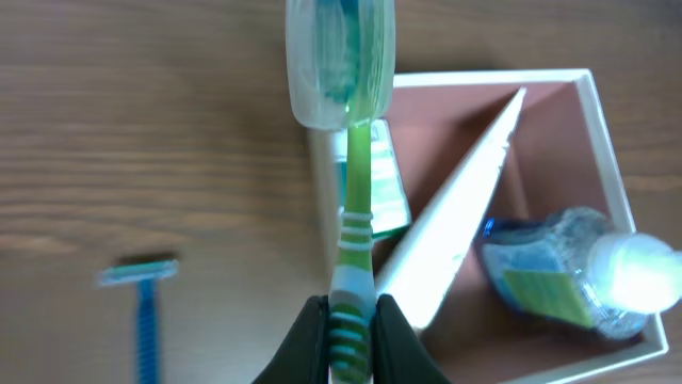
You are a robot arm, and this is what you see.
**How far is the spot at (37, 134) from me, looking through this camera?
Options: 25.1 cm | 11.5 cm**
25.1 cm

**The spot at (370, 26) or the spot at (261, 94), which one's closer?
Options: the spot at (370, 26) | the spot at (261, 94)**
the spot at (370, 26)

**Camera-to-spot at (383, 148) range?
Options: 57.2 cm | 26.7 cm**
26.7 cm

**Please tell me the depth of the spot at (471, 250) as seen from the camera.
Options: 17.5 cm | 10.4 cm | 29.6 cm**
29.6 cm

**For the spot at (457, 254) and the spot at (664, 145), whose distance to the camera is larger?
Options: the spot at (664, 145) | the spot at (457, 254)**
the spot at (664, 145)

**Between the spot at (37, 134) and the spot at (471, 250), how far is it?
Options: 72.0 cm | 148.1 cm | 35.0 cm**
35.0 cm

**Distance between the spot at (261, 94) and the spot at (370, 26) please
Options: 11.6 cm | 83.9 cm | 22.5 cm | 43.4 cm**
22.5 cm

